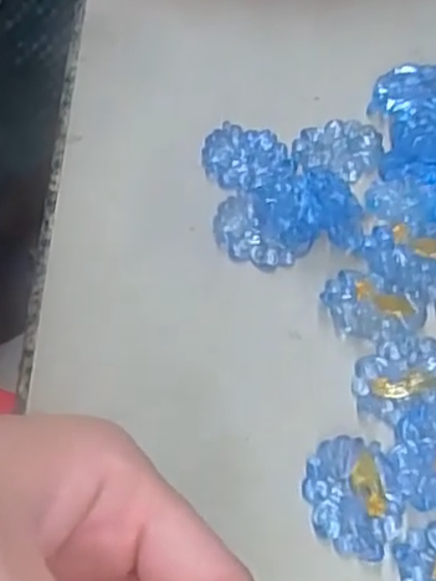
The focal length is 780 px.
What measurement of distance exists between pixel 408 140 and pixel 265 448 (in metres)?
0.140

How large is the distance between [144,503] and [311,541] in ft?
0.384

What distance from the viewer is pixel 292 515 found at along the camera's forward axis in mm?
273

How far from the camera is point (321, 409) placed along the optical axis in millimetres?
291

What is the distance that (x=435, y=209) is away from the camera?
312mm

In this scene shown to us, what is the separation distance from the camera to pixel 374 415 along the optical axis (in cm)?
28.8

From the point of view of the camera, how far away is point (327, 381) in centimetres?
29.5

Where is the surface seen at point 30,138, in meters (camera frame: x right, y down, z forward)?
(-0.182, -0.148, 0.735)

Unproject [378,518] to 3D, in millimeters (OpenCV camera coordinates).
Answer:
(51, 74, 271)

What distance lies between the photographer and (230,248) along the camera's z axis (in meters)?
0.316

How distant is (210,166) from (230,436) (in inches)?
4.50

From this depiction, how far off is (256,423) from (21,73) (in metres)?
0.511

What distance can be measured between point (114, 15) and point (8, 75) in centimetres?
32.3

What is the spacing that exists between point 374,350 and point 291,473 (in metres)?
0.056

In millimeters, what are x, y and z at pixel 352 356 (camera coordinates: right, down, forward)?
(48, 24, 299)

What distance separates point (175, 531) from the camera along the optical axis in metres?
0.167

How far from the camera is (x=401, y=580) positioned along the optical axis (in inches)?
10.44

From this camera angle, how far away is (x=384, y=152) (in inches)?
13.18
